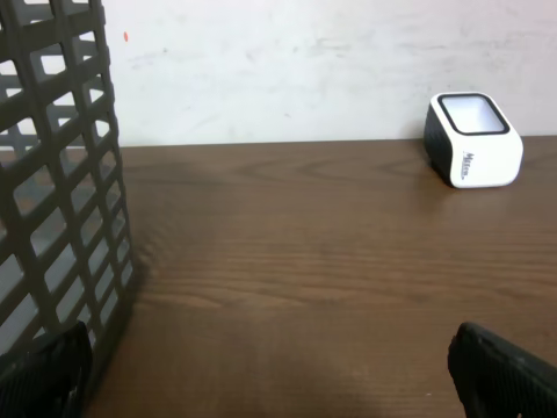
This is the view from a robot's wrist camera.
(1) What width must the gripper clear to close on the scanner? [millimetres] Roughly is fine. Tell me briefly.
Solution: The scanner is roughly 116 mm across.
